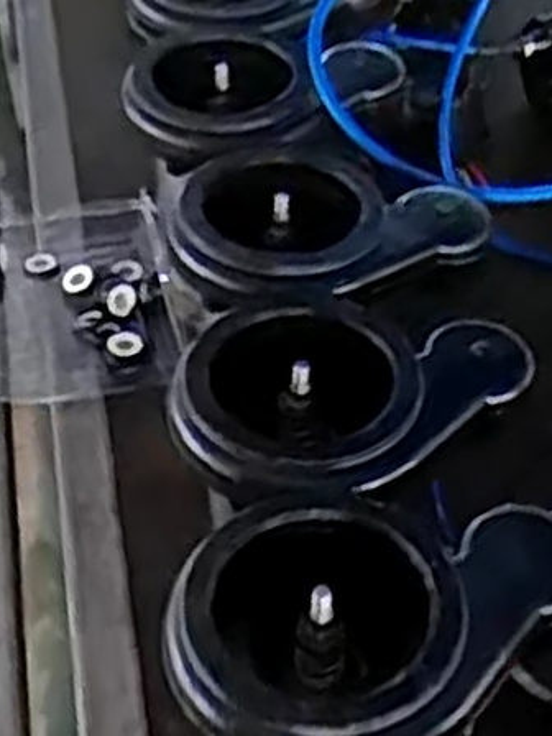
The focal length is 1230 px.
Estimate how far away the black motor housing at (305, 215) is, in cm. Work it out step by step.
Edges: (165, 234), (490, 213)
Real size ~ 17.5 cm
Size in the image = sqrt((490 - 165)**2 + (234 - 213)**2) = 326 px
Depth = focal length * real size / size in the image = 1230 * 17.5 / 326 = 66.0 cm
